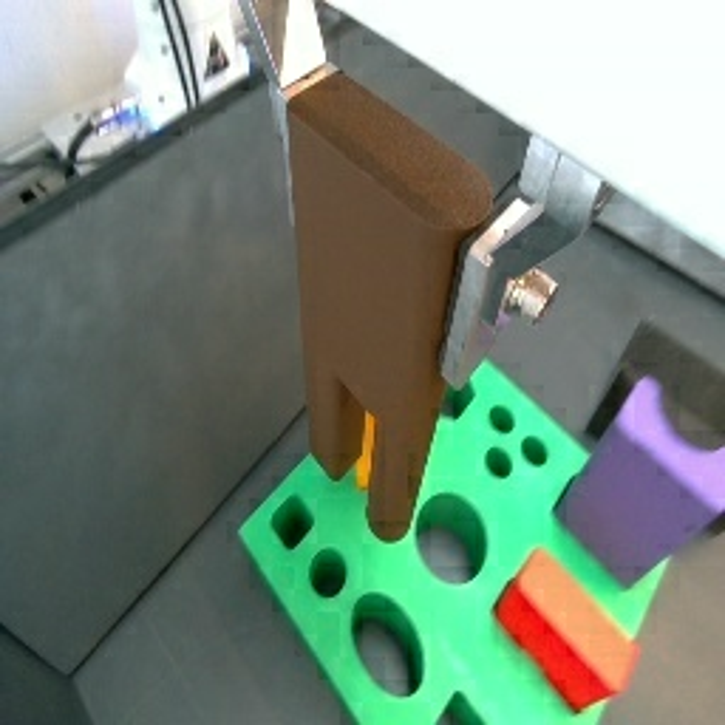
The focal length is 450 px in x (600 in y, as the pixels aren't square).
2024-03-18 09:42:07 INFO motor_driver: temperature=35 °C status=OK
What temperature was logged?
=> 35 °C
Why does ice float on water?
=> Ice is less dense than liquid water because its molecules are spaced farther apart when frozen.
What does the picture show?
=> A gripper holds a brown two-pronged piece above a green board with holes, with a purple block and a red block on the board.
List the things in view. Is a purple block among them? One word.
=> Yes
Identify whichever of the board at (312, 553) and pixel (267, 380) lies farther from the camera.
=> Pixel (267, 380)
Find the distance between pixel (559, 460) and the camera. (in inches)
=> 13.9 inches
